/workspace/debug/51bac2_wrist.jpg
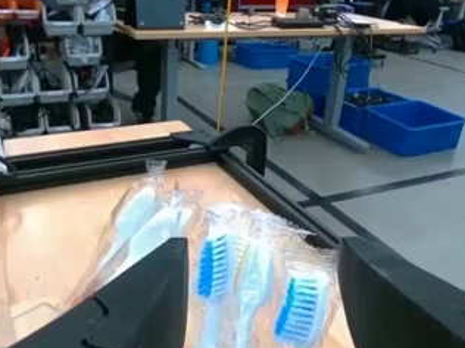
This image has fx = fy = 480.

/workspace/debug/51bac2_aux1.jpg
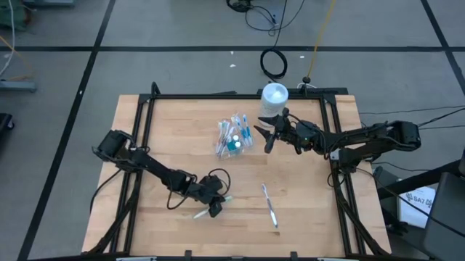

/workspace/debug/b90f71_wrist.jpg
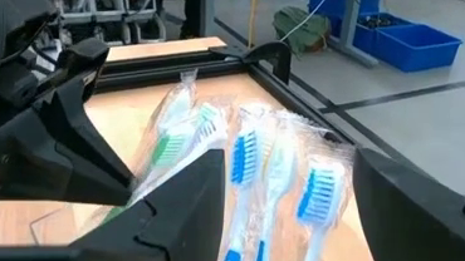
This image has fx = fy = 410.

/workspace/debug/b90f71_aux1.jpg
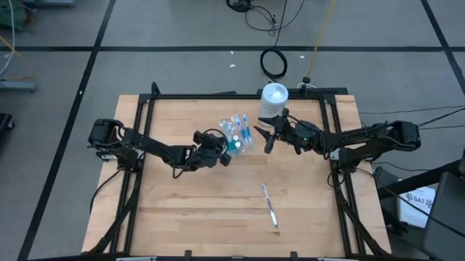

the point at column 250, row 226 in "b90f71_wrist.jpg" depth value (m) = 0.21
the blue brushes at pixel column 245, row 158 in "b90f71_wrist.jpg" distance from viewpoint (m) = 0.20
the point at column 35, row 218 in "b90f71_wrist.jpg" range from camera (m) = 0.39
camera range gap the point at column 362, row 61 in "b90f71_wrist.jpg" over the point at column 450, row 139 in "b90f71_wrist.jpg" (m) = 0.82
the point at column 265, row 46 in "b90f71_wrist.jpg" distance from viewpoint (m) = 0.68
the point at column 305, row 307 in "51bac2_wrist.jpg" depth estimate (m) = 0.19
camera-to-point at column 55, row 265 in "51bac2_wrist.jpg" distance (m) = 0.45
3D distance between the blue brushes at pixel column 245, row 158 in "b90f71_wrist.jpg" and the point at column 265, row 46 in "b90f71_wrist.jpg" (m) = 0.51
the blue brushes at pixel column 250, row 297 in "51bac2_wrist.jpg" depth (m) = 0.20
